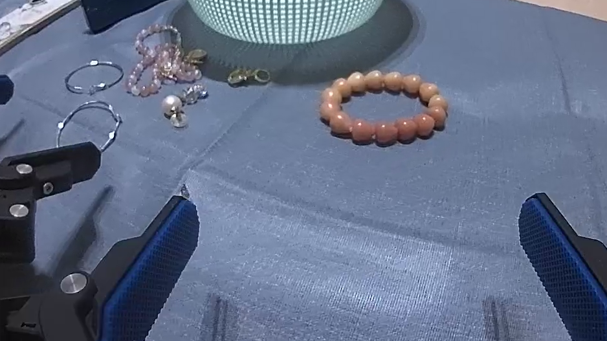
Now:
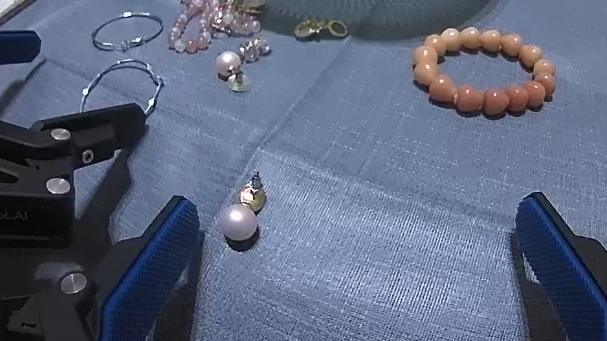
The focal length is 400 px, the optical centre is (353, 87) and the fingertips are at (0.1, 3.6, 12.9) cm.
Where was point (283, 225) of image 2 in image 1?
[204, 225]
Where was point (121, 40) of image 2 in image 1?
[89, 85]
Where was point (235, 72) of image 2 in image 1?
[176, 111]
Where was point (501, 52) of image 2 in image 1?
[402, 90]
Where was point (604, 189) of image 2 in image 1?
[477, 203]
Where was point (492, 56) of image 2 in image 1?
[395, 94]
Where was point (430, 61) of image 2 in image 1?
[333, 101]
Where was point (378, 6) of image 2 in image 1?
[300, 54]
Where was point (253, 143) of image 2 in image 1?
[186, 166]
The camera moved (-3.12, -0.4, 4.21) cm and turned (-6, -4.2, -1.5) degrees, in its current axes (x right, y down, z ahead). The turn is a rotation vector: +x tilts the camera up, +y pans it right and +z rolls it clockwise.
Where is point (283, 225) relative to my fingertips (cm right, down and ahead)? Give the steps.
In image 1: (204, 225)
Lens distortion: too large to triangulate
Depth ≈ 12.7 cm
Right of the camera ≈ -2.3 cm
Down from the camera ≈ 4.6 cm
From the fingertips = (right, down, depth) - fingertips = (-2.3, 4.6, 12.7) - (0.1, 3.6, 12.9) = (-2.4, 1.0, -0.2) cm
Would closing now pinch that exact spot? maybe
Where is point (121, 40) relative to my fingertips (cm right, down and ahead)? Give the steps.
In image 1: (89, 85)
Lens distortion: too large to triangulate
Depth ≈ 20.8 cm
Right of the camera ≈ -13.7 cm
Down from the camera ≈ -2.8 cm
From the fingertips = (right, down, depth) - fingertips = (-13.7, -2.8, 20.8) - (0.1, 3.6, 12.9) = (-13.8, -6.4, 7.9) cm
Would closing now pinch that exact spot? no
